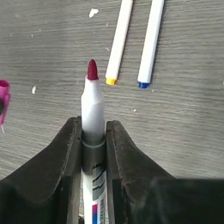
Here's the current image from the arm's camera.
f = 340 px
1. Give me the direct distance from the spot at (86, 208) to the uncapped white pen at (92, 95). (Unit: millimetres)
67 mm.
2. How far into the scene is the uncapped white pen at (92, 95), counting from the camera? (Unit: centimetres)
11.6 cm.
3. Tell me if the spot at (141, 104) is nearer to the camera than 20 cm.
No.
